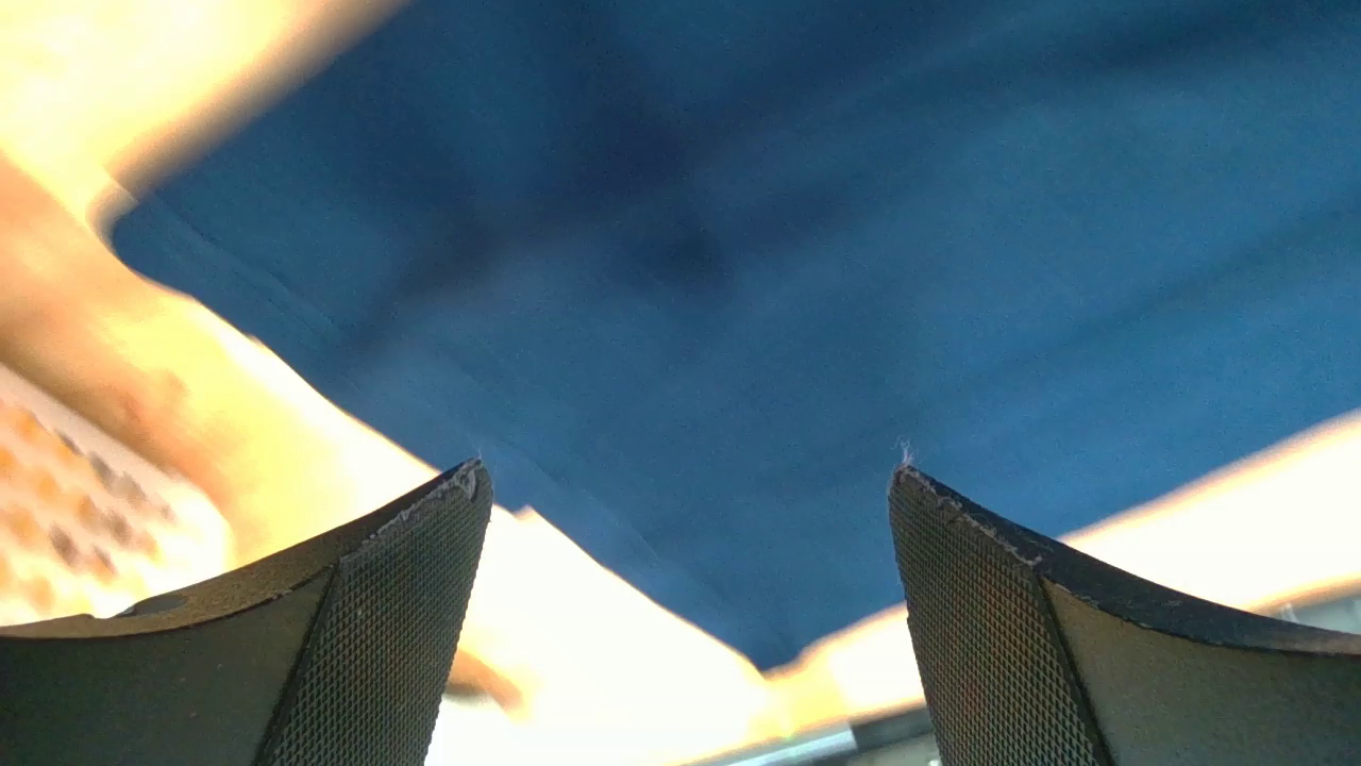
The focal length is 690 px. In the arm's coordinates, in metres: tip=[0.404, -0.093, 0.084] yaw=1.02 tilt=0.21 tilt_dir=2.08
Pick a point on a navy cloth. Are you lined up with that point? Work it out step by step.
Navy cloth: at (692, 248)
Where the gripper would land: (664, 303)
Error right in the picture ≈ 0.008 m
Error up in the picture ≈ 0.018 m
Picture right, in the arm's axes = (cos(yaw), sin(yaw)) = (cos(1.02), sin(1.02)) = (0.523, 0.852)
Picture up, in the arm's axes = (-sin(yaw), cos(yaw)) = (-0.852, 0.523)
Move = error right · picture right + error up · picture up = 0.008 · (0.523, 0.852) + 0.018 · (-0.852, 0.523) = (-0.011, 0.016) m
Target = tip + move = (0.404, -0.093) + (-0.011, 0.016) = (0.393, -0.077) m
Distance to move = √((-0.011)² + 0.016²) = 0.019 m
Lined up (within 0.02 m)? 0.019 < 0.02, so yes
